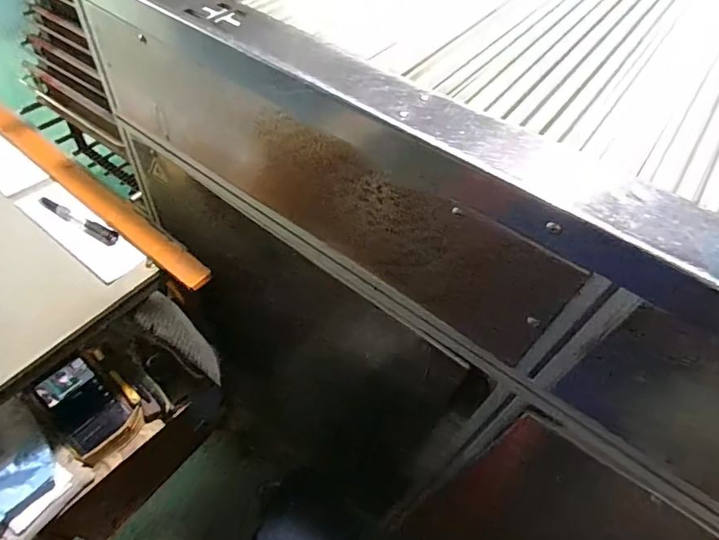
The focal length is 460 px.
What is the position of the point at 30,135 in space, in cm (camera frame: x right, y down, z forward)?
(-50.1, -20.5, 66.0)

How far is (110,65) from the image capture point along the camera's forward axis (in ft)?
1.693

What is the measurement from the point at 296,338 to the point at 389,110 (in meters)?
0.855

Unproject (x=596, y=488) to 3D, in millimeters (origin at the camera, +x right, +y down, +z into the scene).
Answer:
(253, 234, 507)

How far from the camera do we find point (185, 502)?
1.068m

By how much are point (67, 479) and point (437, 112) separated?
0.645 m

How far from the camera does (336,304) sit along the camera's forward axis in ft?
3.685

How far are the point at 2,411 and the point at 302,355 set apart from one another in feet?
2.093

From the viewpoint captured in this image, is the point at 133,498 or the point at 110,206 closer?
the point at 110,206

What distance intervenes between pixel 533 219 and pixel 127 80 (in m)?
0.480

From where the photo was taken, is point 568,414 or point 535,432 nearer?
point 568,414

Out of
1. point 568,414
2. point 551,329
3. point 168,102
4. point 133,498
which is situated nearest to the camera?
point 551,329

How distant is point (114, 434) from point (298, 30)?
57.2cm

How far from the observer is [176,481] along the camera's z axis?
1083 millimetres

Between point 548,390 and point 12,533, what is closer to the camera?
point 548,390

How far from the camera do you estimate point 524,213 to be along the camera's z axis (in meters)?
0.306

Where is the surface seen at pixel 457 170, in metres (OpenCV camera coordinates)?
(0.066, -0.068, 0.318)

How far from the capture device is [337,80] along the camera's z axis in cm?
34.8

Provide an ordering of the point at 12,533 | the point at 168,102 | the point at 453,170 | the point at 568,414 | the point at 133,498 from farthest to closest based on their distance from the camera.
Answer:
the point at 133,498, the point at 12,533, the point at 168,102, the point at 568,414, the point at 453,170

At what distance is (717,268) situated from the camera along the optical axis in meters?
0.266

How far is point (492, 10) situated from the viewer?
46.3 centimetres

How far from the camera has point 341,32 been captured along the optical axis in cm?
41.5
